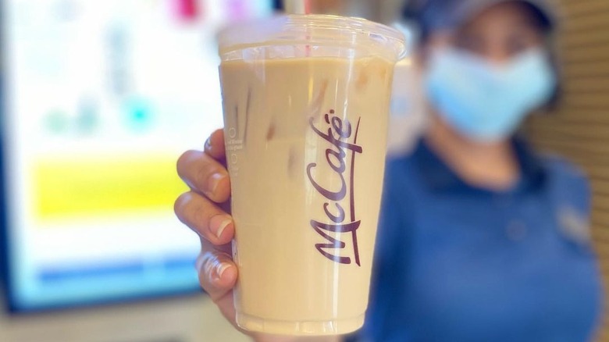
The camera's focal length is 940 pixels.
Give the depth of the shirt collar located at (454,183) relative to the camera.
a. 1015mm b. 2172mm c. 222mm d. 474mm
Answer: a
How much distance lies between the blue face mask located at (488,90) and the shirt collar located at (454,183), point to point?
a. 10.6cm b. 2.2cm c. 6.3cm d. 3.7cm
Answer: a
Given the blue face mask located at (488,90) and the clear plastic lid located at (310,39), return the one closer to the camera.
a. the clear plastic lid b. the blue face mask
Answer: a
